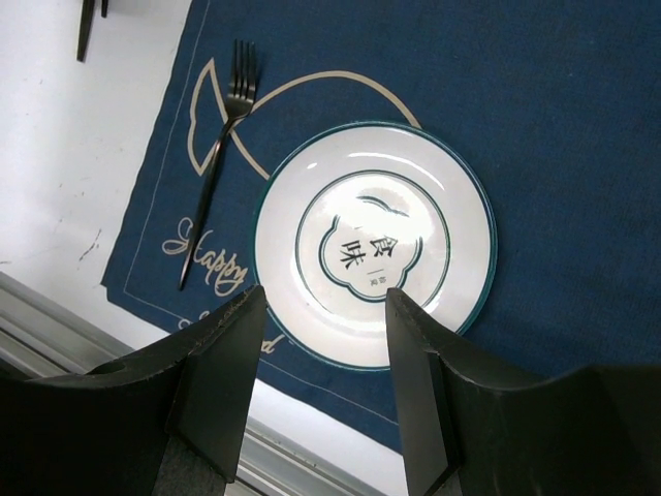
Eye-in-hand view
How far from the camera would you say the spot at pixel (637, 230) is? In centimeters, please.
25.2cm.
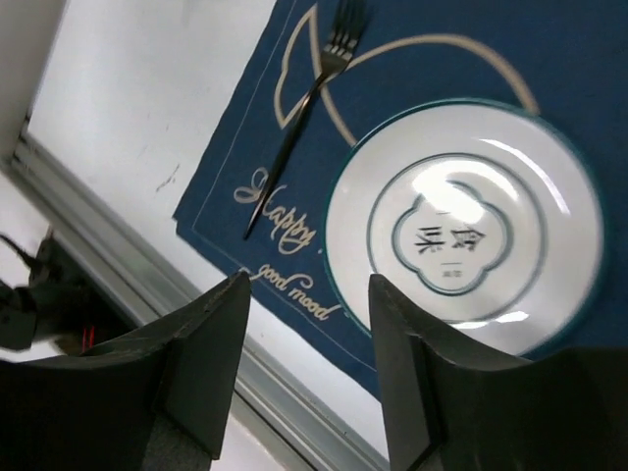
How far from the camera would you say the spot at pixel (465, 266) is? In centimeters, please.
26.0cm.
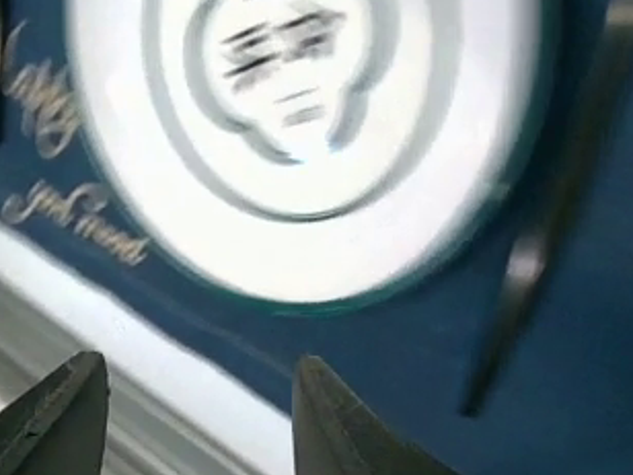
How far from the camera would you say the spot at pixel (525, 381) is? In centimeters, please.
24.7cm.
